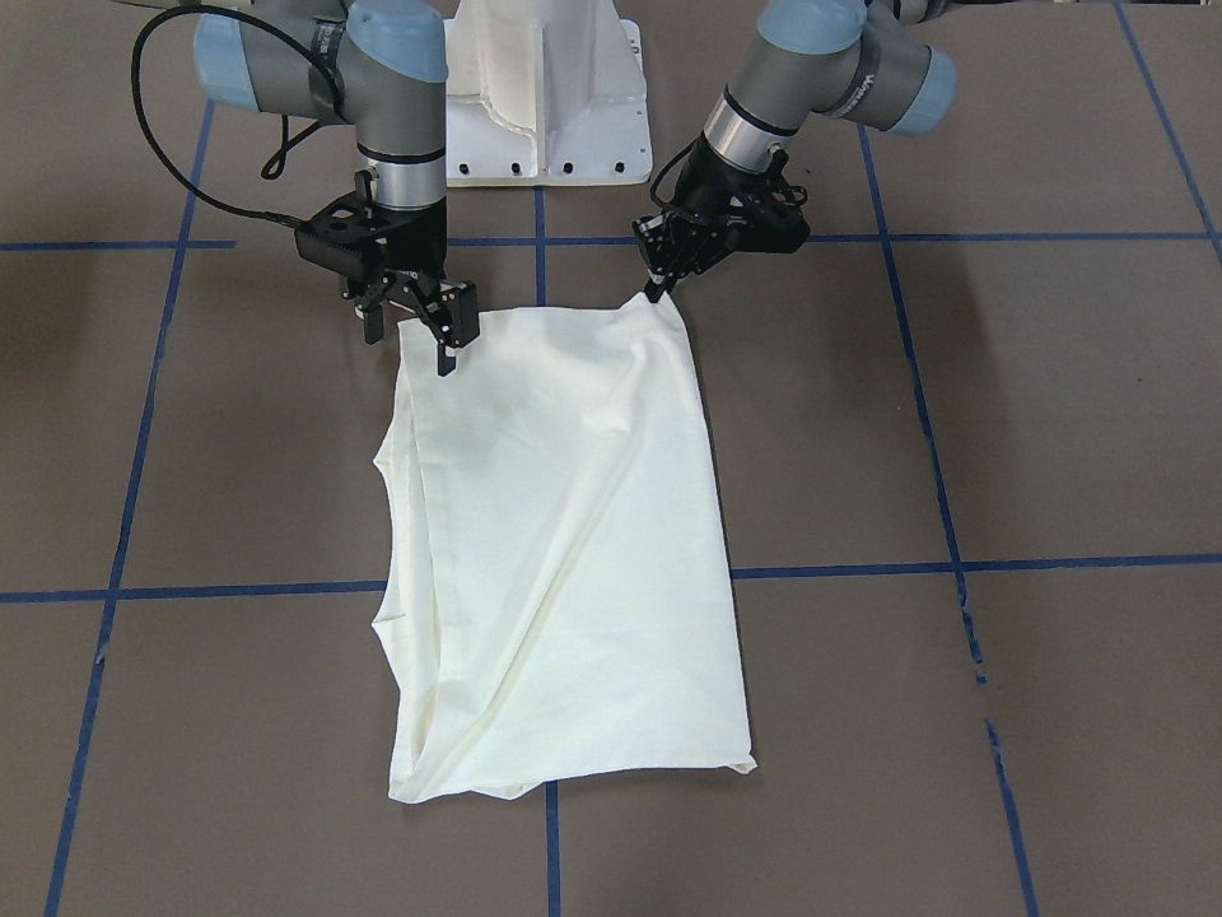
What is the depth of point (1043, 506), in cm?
88.6
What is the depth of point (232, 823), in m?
0.73
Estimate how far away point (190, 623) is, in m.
0.81
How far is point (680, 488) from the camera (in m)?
0.86
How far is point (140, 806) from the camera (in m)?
0.74
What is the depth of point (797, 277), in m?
1.00
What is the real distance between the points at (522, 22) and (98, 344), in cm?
55.6
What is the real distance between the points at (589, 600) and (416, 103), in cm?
45.0
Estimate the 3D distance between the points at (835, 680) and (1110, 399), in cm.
44.9
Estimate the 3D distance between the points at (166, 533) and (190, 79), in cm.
59.1
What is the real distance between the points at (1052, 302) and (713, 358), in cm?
40.3
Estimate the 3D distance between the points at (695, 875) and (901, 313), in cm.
62.2
